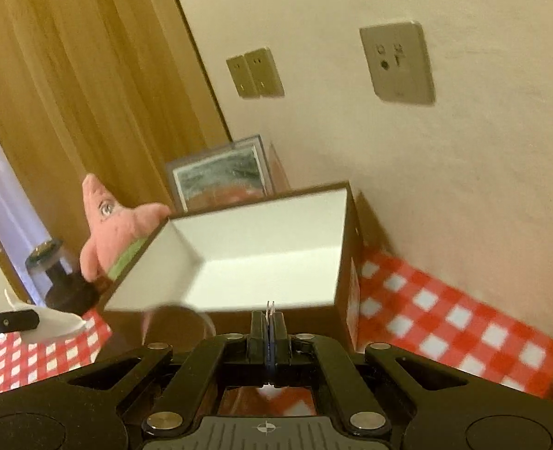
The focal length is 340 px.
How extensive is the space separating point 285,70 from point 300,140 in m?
0.13

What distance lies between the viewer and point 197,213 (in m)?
0.60

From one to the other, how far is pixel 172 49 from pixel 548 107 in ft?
2.43

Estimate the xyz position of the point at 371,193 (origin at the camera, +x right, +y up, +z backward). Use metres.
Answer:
(0.140, 0.047, -0.495)

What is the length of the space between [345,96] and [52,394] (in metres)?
0.45

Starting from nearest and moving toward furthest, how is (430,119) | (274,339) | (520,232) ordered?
(274,339), (520,232), (430,119)

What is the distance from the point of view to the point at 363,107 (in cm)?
41.6

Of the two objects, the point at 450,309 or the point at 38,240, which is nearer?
the point at 450,309

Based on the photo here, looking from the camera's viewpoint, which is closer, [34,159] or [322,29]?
[322,29]

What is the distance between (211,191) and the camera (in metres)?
0.70

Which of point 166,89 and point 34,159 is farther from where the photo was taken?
point 166,89

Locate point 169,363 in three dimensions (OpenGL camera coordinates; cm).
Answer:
(-2.8, -3.6, -8.3)

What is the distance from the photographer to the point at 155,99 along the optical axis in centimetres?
72.1

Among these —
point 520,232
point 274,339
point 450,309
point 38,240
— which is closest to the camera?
point 274,339

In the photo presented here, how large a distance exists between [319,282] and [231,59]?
0.46 meters

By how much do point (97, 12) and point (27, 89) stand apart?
0.23 m

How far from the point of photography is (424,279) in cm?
44.6

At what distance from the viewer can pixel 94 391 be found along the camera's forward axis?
0.195 ft

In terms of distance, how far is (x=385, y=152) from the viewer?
0.42 m

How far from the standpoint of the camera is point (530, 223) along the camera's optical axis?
0.913 feet

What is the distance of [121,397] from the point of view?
0.194 feet

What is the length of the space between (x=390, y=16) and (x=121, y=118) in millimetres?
609

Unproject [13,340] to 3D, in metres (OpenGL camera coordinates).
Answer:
(-0.636, -0.274, -0.624)
